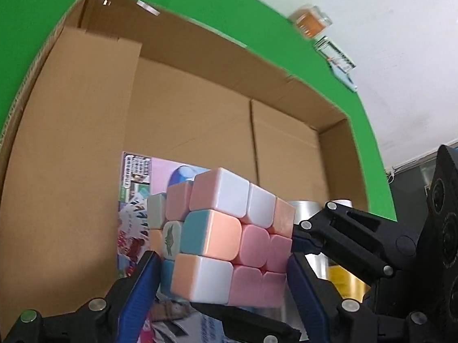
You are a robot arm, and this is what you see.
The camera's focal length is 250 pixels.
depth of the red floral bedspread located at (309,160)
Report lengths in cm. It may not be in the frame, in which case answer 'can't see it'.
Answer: can't see it
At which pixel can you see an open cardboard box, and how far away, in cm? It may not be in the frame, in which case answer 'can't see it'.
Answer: (67,168), 13.1 centimetres
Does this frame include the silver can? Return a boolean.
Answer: true
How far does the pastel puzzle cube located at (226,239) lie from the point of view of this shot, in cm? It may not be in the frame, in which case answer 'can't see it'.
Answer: 9.7
